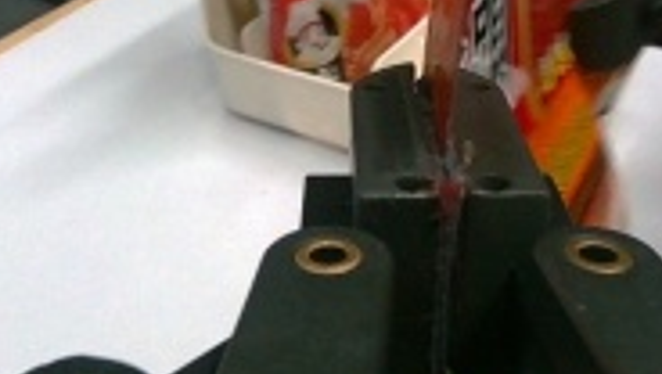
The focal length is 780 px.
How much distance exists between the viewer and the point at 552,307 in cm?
7.0

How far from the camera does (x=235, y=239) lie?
1.280 ft

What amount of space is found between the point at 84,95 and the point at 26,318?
0.176 meters

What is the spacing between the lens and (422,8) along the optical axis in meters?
0.438

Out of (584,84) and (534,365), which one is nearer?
(534,365)

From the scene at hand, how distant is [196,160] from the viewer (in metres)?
0.437

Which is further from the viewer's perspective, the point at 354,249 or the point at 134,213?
the point at 134,213

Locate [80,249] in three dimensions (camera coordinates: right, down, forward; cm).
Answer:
(-12.1, 3.0, 38.7)

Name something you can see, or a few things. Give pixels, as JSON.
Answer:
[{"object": "bag", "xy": [458, 37]}]

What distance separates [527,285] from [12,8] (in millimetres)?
2030

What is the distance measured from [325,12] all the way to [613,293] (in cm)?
36.2

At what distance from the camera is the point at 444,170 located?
8.6 centimetres

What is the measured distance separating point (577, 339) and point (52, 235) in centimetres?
36.6

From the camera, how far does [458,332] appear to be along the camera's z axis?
8.5 cm

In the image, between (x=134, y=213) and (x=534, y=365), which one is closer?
(x=534, y=365)

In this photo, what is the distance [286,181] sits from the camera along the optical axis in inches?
16.56

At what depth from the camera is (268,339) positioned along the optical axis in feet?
0.208

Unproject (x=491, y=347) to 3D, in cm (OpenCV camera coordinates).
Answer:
(1.7, 1.7, 8.5)
